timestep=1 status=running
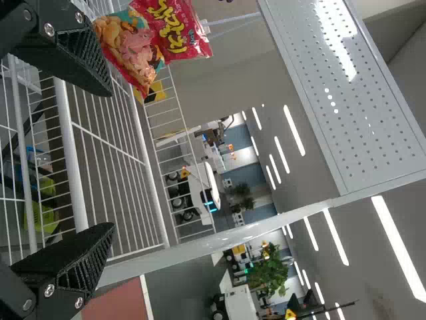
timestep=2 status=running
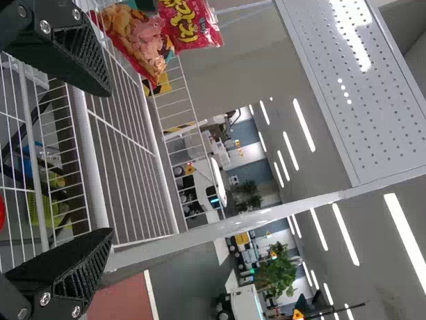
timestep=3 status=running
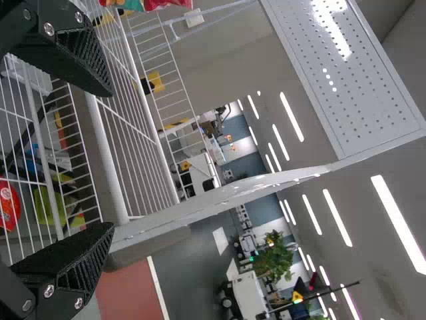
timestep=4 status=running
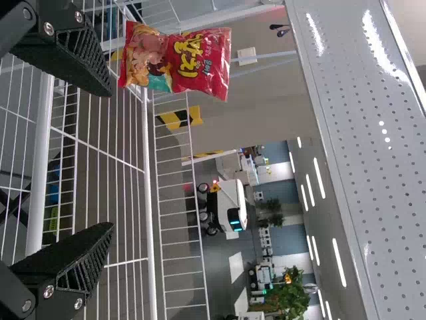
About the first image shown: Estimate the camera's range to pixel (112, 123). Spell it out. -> four hundred forty-four millimetres
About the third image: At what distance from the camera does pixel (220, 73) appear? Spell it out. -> one thousand nine hundred seventeen millimetres
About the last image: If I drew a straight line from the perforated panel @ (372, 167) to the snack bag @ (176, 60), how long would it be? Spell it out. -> three hundred ninety-five millimetres
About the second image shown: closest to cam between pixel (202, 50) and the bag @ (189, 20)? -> the bag @ (189, 20)
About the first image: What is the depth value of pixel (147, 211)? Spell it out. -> four hundred sixty-nine millimetres
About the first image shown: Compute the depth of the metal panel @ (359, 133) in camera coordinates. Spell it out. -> five hundred eight millimetres
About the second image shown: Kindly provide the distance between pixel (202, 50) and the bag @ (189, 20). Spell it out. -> one thousand two hundred ninety-three millimetres
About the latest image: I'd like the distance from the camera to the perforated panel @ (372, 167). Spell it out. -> four hundred forty-two millimetres
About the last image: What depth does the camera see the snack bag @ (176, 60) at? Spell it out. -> four hundred eighty-seven millimetres
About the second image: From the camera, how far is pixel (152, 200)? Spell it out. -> four hundred sixty-three millimetres
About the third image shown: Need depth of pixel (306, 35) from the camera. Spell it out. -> five hundred eighty-eight millimetres
